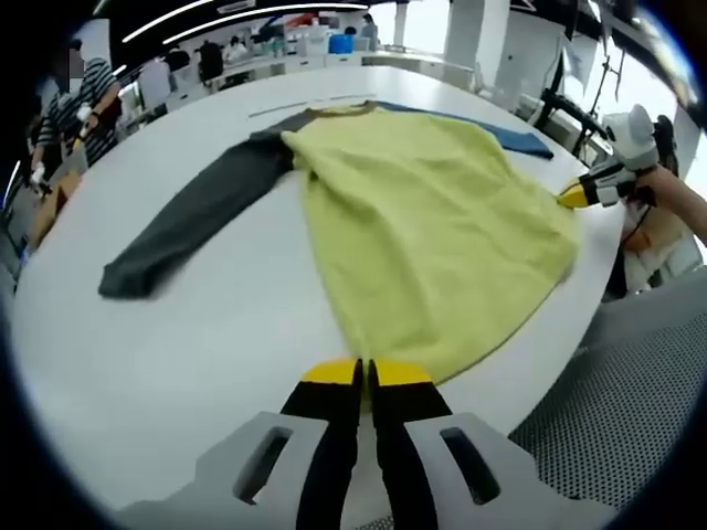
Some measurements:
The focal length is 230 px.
Which is farther from the spot the photo was taken from, the round white table near (199, 332) or the grey sleeve near (189, 216)?
=> The grey sleeve
Where along the depth axis is pixel (254, 140), counting from the camera?
=> 263 mm
Which is closer to the camera if you compare pixel (303, 407) and pixel (201, 378)?
=> Pixel (303, 407)
How far off is pixel (446, 102) from whoever took this picture?
=> 455 mm
At what distance from the camera does pixel (240, 242) appear?
=> 182 mm
